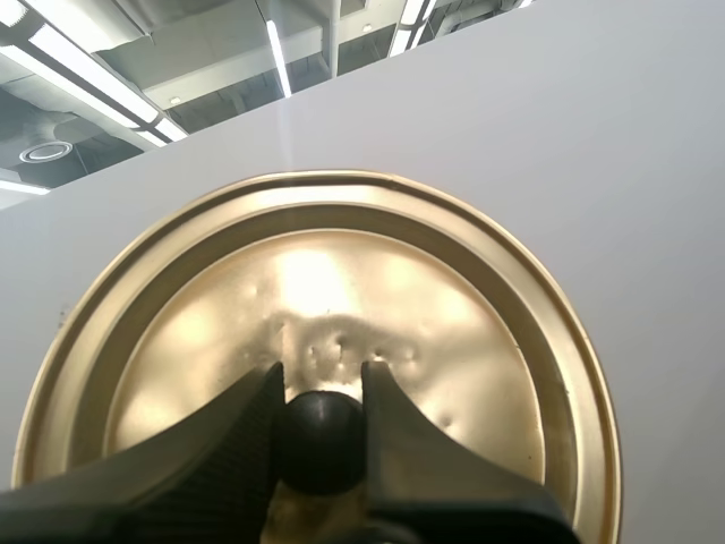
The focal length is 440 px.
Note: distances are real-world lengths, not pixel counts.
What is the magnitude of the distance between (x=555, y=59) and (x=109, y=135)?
1719mm

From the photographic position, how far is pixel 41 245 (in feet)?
1.040

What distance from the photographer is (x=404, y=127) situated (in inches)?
14.61

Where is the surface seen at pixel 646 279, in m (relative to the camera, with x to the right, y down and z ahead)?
(0.196, 0.010, 0.308)

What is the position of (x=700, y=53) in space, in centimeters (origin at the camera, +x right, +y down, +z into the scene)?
(29.8, -19.0, 39.3)

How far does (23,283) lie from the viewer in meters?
0.307

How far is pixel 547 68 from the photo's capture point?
0.392 metres

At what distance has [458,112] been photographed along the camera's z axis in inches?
14.80

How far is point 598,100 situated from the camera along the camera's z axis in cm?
37.7

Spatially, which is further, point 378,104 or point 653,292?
point 378,104

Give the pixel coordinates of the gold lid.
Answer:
(317, 283)

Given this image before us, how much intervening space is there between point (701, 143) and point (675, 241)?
0.330ft

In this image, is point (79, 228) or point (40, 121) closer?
point (79, 228)

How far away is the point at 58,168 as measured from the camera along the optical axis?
1.578 metres

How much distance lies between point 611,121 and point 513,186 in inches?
4.26

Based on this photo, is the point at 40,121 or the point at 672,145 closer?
the point at 672,145

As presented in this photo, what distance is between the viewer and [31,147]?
61.40 inches

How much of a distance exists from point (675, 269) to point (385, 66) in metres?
0.286
